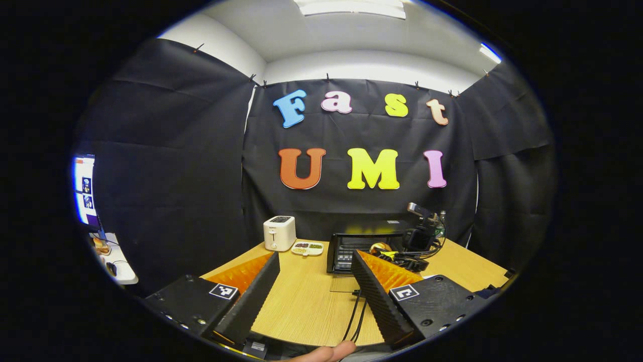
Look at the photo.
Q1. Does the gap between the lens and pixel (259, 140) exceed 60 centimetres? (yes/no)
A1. yes

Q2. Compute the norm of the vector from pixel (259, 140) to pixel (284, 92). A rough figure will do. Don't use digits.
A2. fifty-one centimetres

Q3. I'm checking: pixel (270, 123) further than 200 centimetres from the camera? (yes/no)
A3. no

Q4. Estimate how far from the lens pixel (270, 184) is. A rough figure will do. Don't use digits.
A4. one hundred centimetres

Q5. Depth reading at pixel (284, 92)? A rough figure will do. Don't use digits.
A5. one hundred five centimetres

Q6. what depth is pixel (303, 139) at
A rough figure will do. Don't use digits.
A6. one hundred two centimetres

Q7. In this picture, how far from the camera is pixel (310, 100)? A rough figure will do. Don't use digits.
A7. one hundred three centimetres

